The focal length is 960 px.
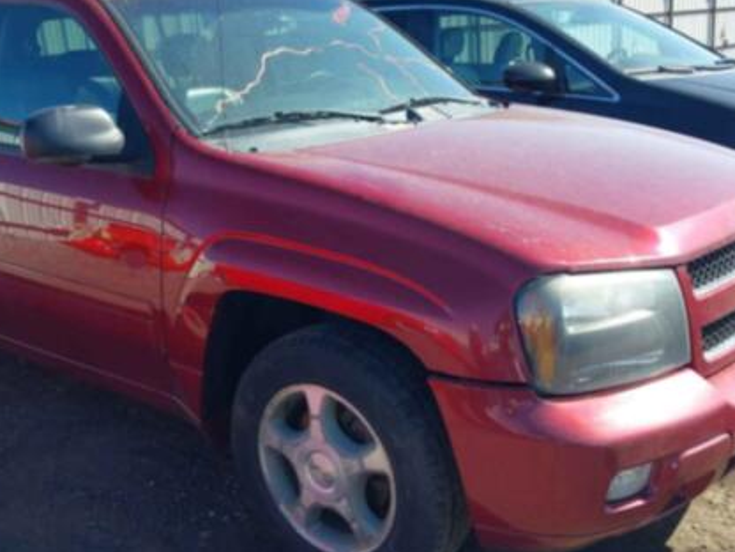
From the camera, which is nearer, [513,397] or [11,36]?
[513,397]

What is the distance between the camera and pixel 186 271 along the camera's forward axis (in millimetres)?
3007

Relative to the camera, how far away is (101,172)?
10.6ft

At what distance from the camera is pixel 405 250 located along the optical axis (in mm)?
2536

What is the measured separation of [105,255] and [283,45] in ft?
3.52

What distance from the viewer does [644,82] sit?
19.5 ft

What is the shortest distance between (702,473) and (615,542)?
0.73 metres

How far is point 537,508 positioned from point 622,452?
25cm

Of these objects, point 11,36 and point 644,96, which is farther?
point 644,96

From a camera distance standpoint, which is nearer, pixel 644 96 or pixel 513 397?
pixel 513 397

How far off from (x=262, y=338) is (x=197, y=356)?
23cm

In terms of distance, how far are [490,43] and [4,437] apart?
159 inches

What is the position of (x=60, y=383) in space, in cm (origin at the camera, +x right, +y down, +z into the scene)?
(-151, 53, 465)

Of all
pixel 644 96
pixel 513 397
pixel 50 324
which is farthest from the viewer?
pixel 644 96

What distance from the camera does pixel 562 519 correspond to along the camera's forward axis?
2444mm

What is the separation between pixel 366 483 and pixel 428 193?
86cm

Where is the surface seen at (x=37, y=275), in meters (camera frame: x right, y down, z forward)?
(-1.23, 0.00, 3.52)

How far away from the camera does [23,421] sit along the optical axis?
13.9 ft

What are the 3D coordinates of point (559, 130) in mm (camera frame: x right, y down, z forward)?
(711, -543, 3627)

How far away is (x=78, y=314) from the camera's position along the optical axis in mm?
3426

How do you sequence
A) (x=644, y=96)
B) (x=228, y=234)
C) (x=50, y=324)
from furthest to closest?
(x=644, y=96) → (x=50, y=324) → (x=228, y=234)

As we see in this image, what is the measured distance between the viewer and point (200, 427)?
10.6 ft

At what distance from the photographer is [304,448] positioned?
289 centimetres
